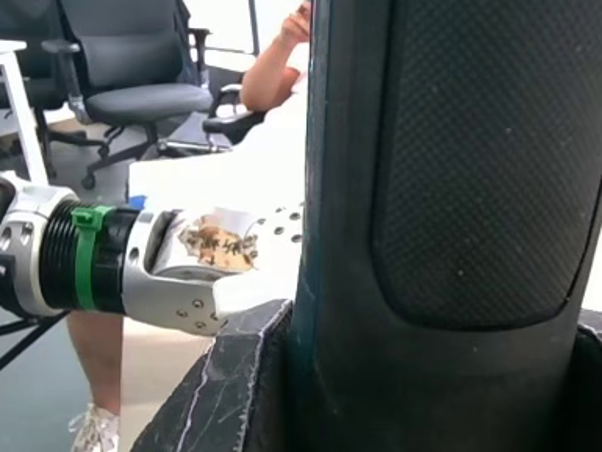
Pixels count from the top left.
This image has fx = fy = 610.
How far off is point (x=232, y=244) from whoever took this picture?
Somewhere near 285 millimetres.
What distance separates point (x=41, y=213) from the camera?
Roughly 307 millimetres.
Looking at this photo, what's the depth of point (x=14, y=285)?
About 303 millimetres from the camera.
